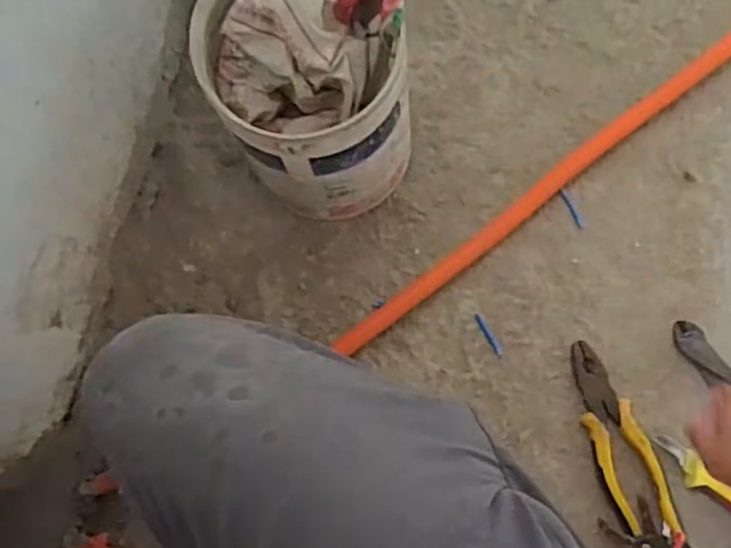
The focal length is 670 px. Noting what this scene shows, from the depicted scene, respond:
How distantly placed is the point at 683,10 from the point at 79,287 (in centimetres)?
69.5

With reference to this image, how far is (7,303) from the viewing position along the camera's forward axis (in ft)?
1.79

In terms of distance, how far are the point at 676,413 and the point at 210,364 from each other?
1.531 feet

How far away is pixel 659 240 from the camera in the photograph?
69.3cm

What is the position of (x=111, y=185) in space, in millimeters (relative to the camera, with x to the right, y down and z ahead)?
(-230, -78, 654)

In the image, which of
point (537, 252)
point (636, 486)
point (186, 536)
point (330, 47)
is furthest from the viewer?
point (537, 252)

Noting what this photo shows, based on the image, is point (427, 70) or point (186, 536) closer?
point (186, 536)

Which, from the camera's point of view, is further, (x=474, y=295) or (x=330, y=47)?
(x=474, y=295)

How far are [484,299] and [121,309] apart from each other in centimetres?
36.5

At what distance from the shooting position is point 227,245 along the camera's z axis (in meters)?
0.72

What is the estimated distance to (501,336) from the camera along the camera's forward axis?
68.5 cm

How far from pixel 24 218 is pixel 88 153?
3.61 inches

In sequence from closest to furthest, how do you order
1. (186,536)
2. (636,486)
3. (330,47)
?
(186,536) < (330,47) < (636,486)

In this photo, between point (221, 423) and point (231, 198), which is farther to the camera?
point (231, 198)

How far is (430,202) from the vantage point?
724mm

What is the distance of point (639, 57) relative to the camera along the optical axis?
0.73 meters

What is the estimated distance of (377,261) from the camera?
717 mm

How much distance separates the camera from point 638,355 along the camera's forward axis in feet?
2.18

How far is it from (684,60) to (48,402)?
2.402ft

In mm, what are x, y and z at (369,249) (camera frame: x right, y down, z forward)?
(7, -24, 719)

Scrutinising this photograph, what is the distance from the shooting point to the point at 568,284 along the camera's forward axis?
68.9 cm

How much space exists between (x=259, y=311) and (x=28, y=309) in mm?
213

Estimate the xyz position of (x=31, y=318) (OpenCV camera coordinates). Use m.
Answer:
(-0.270, 0.039, 0.578)
